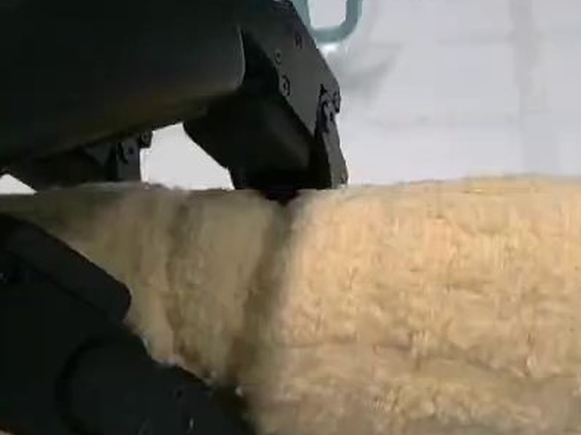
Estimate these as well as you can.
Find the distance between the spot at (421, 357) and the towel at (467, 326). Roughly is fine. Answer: about 1 cm
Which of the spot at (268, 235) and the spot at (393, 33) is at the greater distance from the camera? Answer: the spot at (393, 33)
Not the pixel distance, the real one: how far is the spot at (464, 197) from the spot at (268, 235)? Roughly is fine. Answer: about 4 cm
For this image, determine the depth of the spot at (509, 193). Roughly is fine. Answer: about 12 cm
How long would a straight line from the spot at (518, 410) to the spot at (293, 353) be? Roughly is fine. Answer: about 4 cm
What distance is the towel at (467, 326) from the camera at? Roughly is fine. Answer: about 11 cm
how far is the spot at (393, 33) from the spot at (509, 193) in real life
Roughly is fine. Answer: about 27 cm
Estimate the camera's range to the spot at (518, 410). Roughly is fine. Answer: about 11 cm
